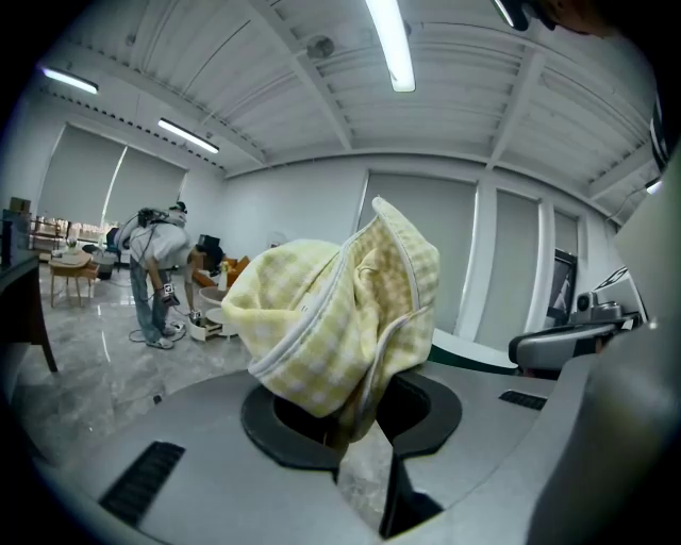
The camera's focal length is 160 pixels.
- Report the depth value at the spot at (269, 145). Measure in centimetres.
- Approx. 233.3 centimetres.
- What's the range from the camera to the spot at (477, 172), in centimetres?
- Approx. 156.5 centimetres.
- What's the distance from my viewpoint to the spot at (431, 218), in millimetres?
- Approx. 1898 millimetres.
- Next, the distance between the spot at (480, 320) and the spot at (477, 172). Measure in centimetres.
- Approx. 189.8 centimetres.
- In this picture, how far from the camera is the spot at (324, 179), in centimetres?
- Approx. 235.5 centimetres.
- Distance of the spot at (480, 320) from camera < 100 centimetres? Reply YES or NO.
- NO.
